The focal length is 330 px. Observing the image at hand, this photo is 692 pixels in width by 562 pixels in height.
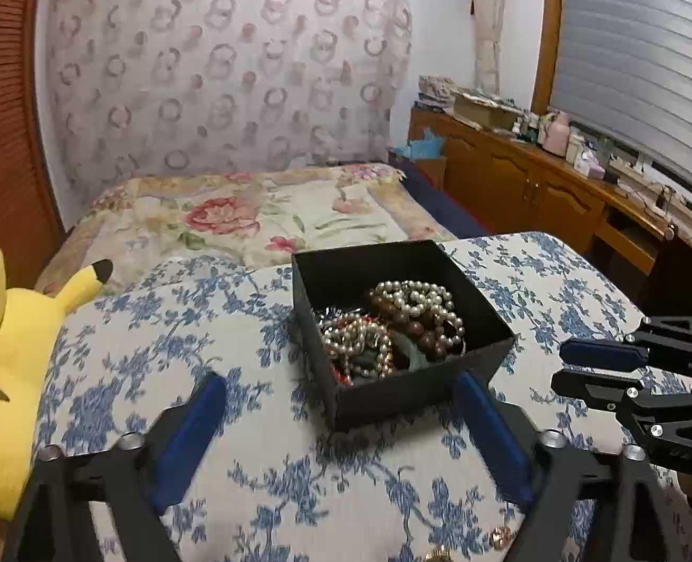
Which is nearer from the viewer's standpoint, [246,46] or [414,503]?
[414,503]

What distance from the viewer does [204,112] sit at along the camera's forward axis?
1596mm

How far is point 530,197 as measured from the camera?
134.2 centimetres

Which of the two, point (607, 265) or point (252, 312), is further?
point (607, 265)

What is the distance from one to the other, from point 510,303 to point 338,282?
0.186 m

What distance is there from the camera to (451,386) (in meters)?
0.203

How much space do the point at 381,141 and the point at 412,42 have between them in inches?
29.74

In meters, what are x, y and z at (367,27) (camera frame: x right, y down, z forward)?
(0.142, -1.590, 1.577)

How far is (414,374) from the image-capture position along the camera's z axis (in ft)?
0.563

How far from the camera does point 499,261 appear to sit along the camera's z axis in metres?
0.374

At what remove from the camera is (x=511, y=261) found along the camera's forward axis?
1.244ft

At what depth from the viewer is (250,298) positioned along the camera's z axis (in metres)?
0.290

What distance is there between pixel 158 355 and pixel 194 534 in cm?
14.5

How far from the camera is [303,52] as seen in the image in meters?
1.587

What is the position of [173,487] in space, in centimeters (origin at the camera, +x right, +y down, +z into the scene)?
(-4.3, 5.1, 6.0)

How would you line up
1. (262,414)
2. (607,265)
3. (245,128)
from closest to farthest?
(262,414) → (607,265) → (245,128)

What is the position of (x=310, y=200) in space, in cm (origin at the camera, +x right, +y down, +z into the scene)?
(-12.6, -28.7, 113.1)

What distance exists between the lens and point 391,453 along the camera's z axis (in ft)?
0.605

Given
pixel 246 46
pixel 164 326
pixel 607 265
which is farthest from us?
pixel 246 46

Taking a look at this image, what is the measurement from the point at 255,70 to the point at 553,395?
6.620 feet

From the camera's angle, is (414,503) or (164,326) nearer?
(414,503)

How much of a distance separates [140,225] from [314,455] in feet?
3.279

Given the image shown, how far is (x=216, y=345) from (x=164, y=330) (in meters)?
0.054
